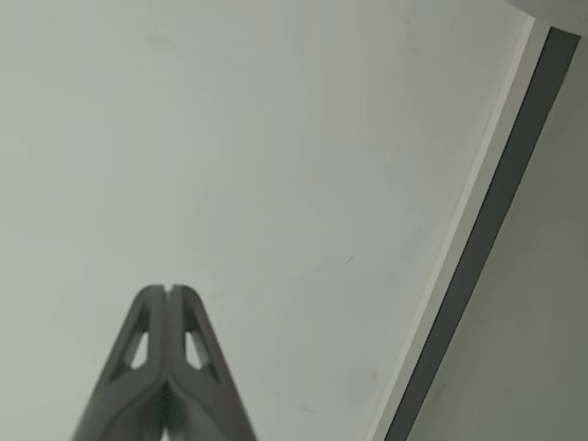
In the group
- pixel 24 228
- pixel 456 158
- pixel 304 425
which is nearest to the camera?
pixel 24 228

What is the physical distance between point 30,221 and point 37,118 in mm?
133

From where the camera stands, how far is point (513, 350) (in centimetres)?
75.5

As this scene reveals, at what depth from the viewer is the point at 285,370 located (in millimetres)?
814

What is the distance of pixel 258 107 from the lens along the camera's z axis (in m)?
0.64

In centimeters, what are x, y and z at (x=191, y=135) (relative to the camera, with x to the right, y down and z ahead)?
(-12.6, -10.3, 62.6)

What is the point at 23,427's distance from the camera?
732 millimetres

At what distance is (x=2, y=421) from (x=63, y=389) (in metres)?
0.12

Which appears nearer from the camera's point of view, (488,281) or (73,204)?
(73,204)

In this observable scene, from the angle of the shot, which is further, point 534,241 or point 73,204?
point 534,241

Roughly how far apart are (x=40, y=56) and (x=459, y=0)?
1.543 feet

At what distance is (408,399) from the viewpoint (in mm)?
895

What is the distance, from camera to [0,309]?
642mm

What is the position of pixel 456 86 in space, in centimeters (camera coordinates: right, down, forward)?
(18.4, -15.9, 69.6)

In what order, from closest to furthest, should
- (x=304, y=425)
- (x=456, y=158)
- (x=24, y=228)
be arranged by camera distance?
(x=24, y=228) < (x=456, y=158) < (x=304, y=425)

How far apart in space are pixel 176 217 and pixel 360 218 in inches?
9.73

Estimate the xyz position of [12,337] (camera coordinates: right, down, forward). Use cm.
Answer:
(-40.0, 16.5, 66.4)

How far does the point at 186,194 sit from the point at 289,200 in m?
0.14

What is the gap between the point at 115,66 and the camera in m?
0.57

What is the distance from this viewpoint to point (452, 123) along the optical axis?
2.345 ft

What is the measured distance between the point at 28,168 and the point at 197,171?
20.7cm

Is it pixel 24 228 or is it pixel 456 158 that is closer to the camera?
pixel 24 228

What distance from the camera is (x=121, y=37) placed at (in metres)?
0.56
